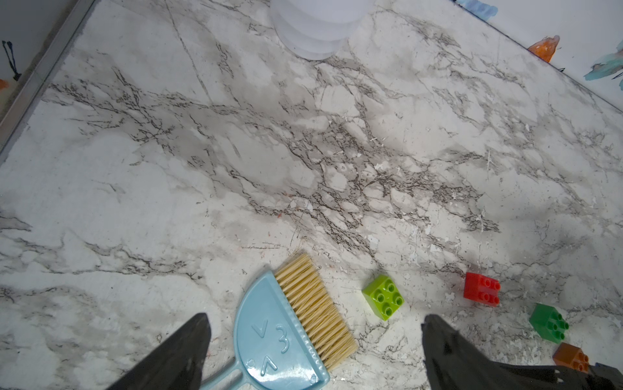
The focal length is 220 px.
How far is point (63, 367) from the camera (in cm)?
18.1
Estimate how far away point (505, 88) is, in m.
0.363
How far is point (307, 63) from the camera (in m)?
0.277
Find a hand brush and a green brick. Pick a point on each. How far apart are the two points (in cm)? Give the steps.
Hand brush: pixel (293, 337), depth: about 22.1 cm
Green brick: pixel (381, 294), depth: about 23.5 cm
Offset across the image: about 10.0 cm
Depth offset = 23.5 - 22.1 = 1.4 cm
Total distance = sqrt(offset across the image^2 + depth offset^2) = sqrt(10.0^2 + 1.4^2) = 10.1 cm
